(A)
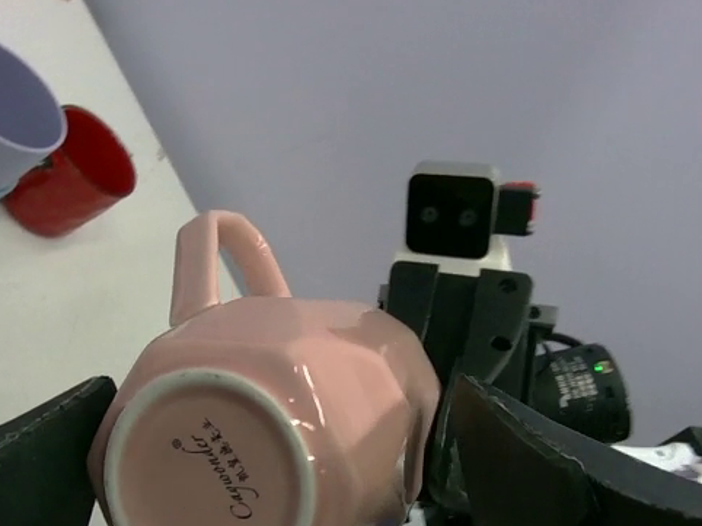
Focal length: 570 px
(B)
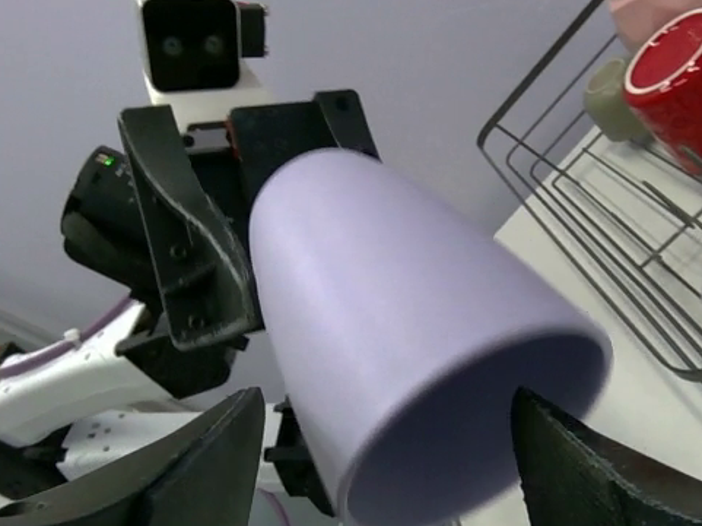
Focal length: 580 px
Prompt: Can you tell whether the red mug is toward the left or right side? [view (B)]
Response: right

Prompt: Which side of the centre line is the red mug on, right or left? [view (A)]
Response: left

